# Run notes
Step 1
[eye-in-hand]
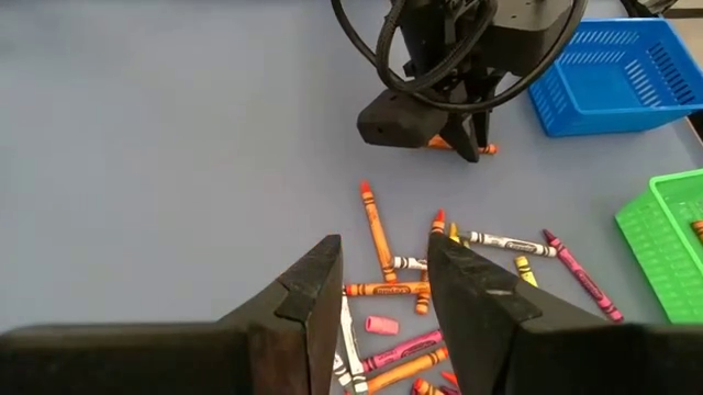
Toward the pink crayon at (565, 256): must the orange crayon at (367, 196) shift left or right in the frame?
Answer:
right
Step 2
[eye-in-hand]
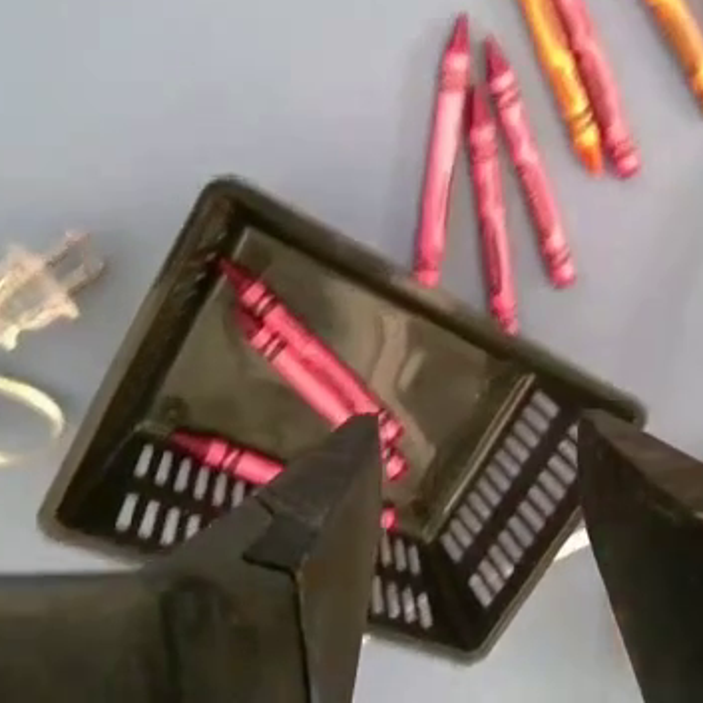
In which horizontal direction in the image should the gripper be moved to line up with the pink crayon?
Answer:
right
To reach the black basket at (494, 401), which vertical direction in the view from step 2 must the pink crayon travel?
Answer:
down
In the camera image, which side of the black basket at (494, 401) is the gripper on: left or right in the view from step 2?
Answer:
left
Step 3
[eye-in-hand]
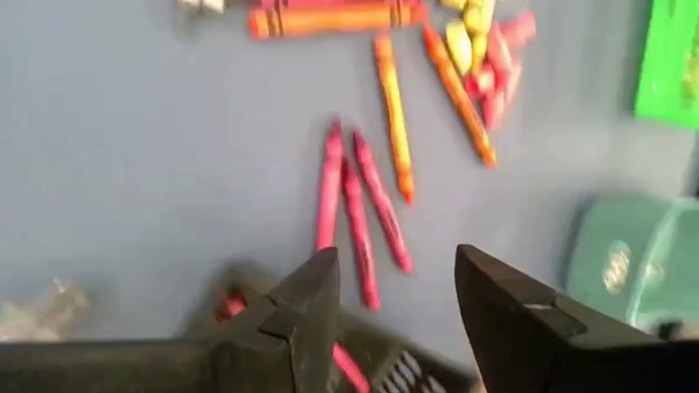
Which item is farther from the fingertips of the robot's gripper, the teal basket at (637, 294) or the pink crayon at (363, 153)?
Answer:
the teal basket
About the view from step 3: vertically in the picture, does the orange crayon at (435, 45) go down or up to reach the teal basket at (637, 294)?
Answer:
down
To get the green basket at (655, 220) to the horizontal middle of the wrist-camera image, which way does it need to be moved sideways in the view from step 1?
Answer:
left
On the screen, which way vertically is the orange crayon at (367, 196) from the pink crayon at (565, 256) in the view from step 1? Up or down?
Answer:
up
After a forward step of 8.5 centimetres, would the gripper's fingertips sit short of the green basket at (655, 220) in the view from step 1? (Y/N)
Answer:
Y
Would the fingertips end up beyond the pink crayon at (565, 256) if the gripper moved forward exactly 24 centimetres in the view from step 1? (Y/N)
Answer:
Y
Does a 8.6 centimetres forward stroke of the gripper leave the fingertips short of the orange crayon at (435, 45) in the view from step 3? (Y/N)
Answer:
Y
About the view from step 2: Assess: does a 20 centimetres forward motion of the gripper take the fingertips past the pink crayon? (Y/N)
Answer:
Y
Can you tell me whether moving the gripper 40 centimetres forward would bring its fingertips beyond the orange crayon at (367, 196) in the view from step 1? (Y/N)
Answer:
Y
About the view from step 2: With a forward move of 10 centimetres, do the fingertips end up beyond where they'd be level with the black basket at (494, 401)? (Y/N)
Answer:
N
